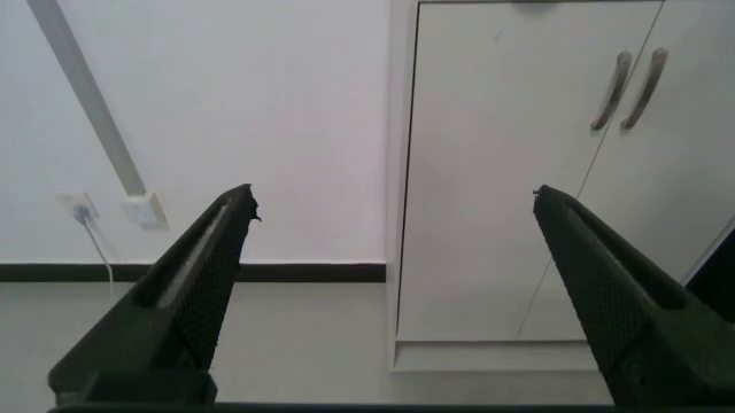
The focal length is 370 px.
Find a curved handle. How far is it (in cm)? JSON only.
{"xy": [624, 57], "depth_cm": 37.2}
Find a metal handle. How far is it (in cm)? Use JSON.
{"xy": [659, 55], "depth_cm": 37.0}
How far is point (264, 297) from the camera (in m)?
0.915
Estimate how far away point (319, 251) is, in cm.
89.4
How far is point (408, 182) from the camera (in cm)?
46.5
